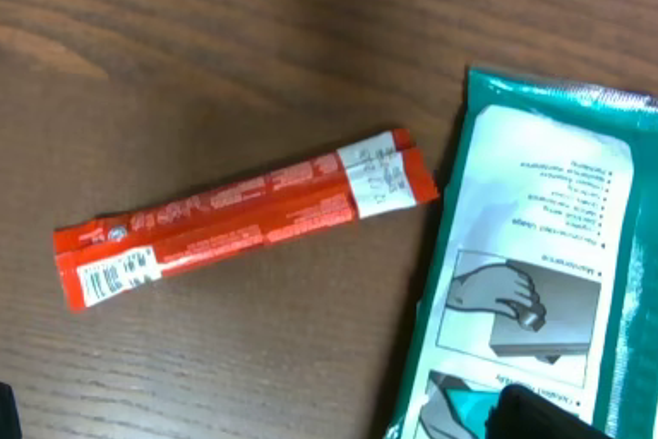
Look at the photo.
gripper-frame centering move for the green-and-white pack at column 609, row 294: 13.0 cm right, 3.9 cm down.
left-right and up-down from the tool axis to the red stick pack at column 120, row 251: 5.2 cm left, 4.1 cm down.
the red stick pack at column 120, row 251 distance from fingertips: 14.5 cm.
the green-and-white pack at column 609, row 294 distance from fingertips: 16.7 cm.
